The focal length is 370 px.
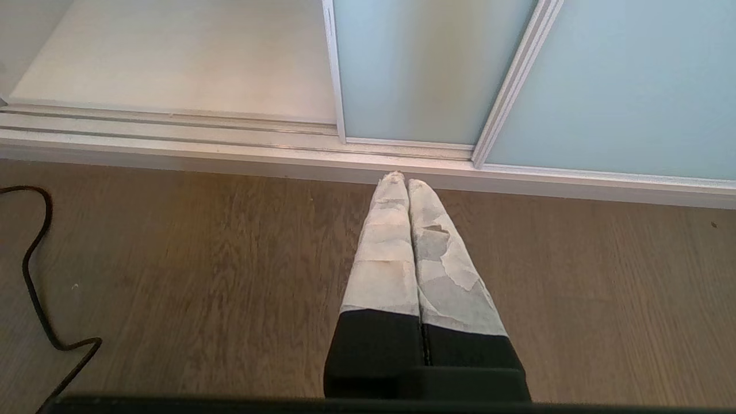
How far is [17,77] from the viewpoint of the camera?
813 mm

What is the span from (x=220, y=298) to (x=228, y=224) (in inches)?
6.03

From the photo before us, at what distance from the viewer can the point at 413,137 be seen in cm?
73.4

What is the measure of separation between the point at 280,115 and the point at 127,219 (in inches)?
15.25

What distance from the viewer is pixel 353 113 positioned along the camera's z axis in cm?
68.6

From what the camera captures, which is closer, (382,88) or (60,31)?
(382,88)

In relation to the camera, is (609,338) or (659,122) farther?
(609,338)

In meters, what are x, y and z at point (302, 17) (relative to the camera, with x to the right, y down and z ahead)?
(-0.176, -0.471, 0.921)

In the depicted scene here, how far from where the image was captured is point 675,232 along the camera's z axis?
0.79 meters

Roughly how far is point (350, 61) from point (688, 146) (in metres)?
0.60

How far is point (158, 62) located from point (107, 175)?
28.3cm

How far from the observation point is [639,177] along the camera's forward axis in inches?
28.80

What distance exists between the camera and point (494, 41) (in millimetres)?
516

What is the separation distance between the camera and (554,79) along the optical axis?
525mm

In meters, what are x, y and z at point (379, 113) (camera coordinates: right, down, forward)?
(0.013, -0.169, 0.679)

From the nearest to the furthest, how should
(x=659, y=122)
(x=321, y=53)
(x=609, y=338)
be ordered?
(x=659, y=122) → (x=609, y=338) → (x=321, y=53)

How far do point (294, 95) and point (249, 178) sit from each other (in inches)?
8.23

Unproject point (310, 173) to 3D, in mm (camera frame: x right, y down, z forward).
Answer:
(-132, -69, 798)

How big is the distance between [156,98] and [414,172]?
590 millimetres

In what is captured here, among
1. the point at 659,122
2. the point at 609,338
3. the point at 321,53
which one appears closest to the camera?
the point at 659,122

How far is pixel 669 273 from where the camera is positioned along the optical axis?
2.456 feet

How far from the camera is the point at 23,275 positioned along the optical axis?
0.70 meters

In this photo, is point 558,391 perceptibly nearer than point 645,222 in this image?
Yes
